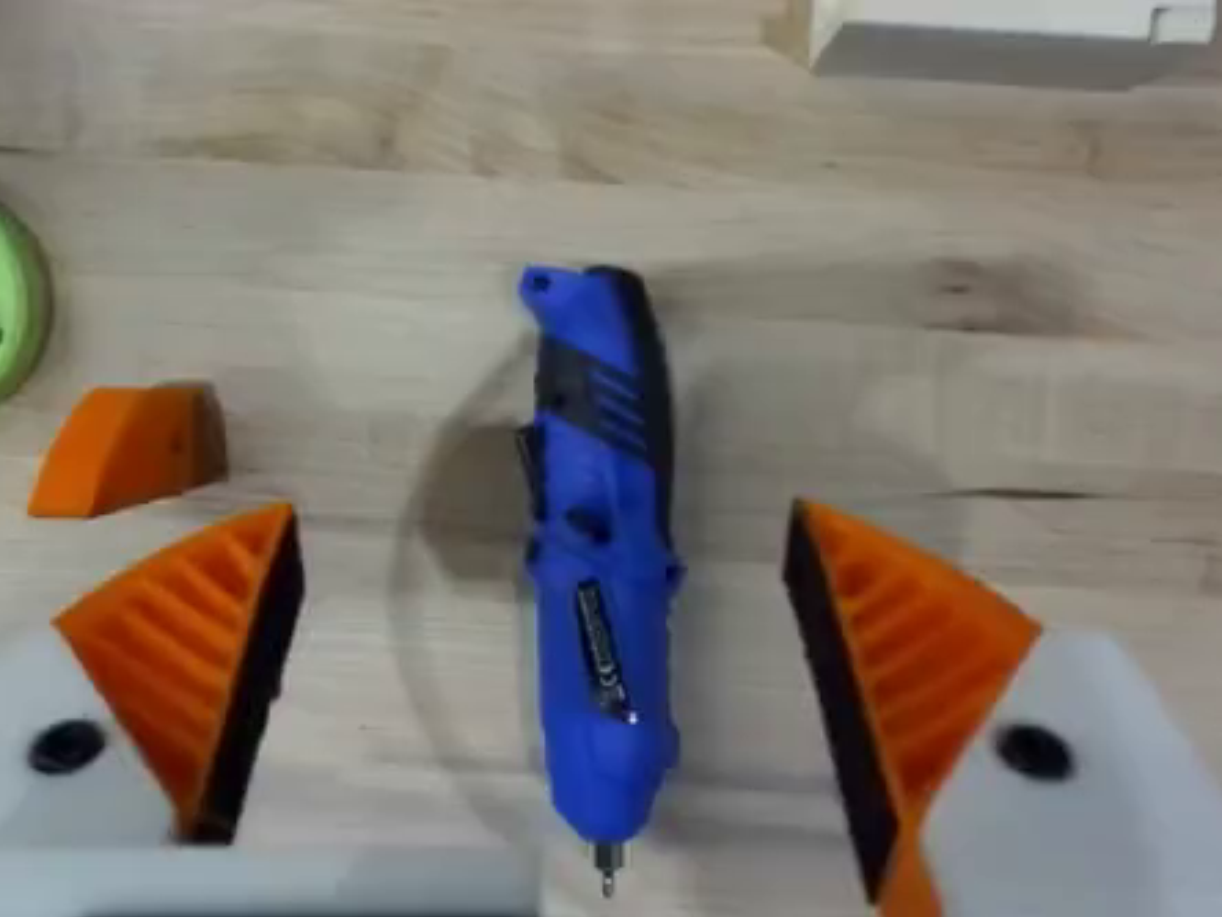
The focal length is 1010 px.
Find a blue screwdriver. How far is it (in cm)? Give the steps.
Pixel: (595, 441)
Opposite edges: (586, 270), (621, 869)
Apparent size = sqrt((621 - 586)^2 + (869 - 270)^2) = 600 px
Real size ≈ 21.5 cm
Depth = focal length * real size / apparent size = 1010 * 21.5 / 600 = 36.2 cm
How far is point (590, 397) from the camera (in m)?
0.340
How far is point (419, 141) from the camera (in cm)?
37.1
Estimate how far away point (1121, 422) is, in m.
0.368
